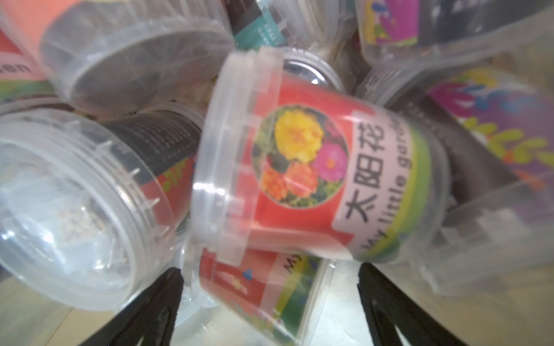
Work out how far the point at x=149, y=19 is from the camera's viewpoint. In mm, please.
67
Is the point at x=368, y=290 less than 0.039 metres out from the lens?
No
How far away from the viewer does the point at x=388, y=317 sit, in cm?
7.4
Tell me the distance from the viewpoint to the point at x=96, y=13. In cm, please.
6.2
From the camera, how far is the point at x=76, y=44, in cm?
6.5
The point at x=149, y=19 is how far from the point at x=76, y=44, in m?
0.025
